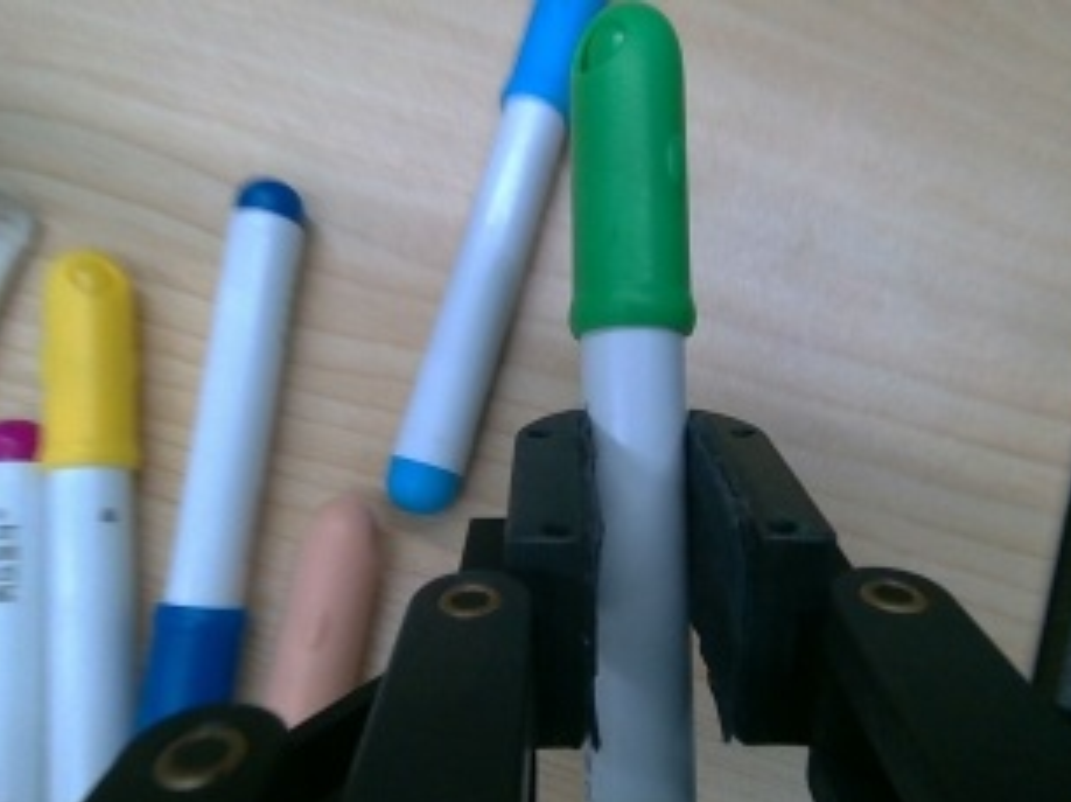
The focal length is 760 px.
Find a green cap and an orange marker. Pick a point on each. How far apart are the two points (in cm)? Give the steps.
Green cap: pixel (628, 183), depth ≈ 10.6 cm
Orange marker: pixel (337, 579), depth ≈ 14.4 cm
Offset in the image plane ≈ 8.2 cm
Depth offset = 14.4 - 10.6 = 3.8 cm
Total distance = √(offset in the image plane² + depth offset²) = √(8.2² + 3.8²) = 9.0 cm
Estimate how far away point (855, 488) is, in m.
0.161
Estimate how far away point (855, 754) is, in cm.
6.8
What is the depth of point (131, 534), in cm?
15.3
